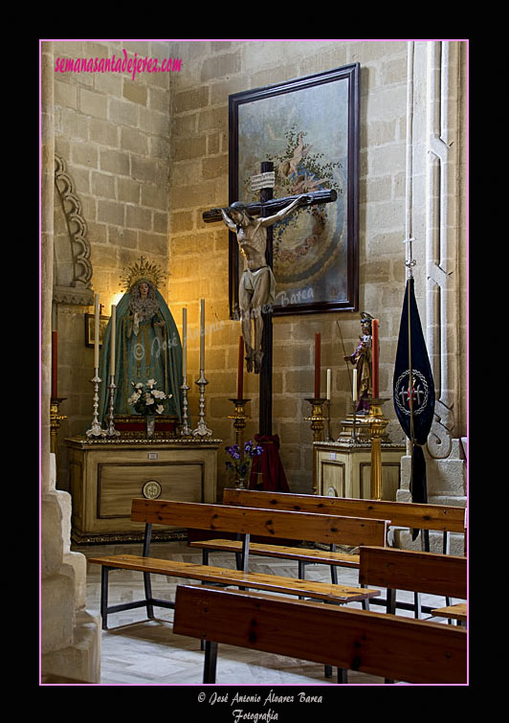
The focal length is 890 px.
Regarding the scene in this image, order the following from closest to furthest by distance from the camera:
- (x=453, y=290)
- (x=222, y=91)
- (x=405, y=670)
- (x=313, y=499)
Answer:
(x=405, y=670) < (x=313, y=499) < (x=453, y=290) < (x=222, y=91)

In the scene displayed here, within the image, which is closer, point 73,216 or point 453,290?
point 453,290

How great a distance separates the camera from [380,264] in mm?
7500

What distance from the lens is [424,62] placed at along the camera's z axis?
21.0 feet

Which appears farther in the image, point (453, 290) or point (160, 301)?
point (160, 301)

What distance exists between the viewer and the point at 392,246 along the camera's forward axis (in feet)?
24.4

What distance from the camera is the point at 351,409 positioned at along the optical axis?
7477 mm

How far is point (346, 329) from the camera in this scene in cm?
768

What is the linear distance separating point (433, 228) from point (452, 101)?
0.90 meters

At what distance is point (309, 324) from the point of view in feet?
26.1

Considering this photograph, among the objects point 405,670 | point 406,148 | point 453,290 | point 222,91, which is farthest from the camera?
point 222,91

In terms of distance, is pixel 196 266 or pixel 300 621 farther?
pixel 196 266

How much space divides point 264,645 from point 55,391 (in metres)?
5.08

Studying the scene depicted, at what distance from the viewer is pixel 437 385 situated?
6.20 meters

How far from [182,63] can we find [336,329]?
3.39 metres

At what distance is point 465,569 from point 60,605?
1394 mm

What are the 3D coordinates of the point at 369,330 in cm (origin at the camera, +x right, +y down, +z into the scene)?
(92, -24, 707)

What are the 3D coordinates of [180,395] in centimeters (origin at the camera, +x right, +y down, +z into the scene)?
(-67, 31, 802)

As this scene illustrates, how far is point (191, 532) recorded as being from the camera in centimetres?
686

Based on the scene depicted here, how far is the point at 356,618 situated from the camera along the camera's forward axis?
2221mm

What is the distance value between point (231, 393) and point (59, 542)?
215 inches

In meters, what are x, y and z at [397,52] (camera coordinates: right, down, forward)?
(1.21, -2.61, 7.48)

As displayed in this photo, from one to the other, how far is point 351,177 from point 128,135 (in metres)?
2.41
